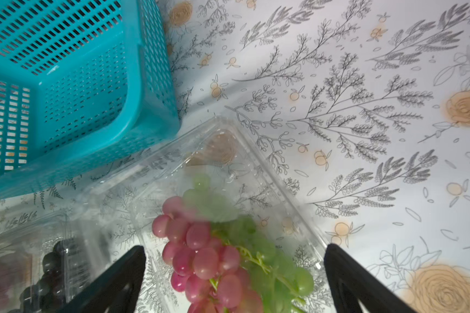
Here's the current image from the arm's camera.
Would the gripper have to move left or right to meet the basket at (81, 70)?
Going by the photo, left.

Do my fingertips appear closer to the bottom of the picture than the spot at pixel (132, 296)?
No.

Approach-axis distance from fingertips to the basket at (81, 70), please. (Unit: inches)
11.0 inches or so.

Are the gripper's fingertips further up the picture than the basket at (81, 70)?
No.

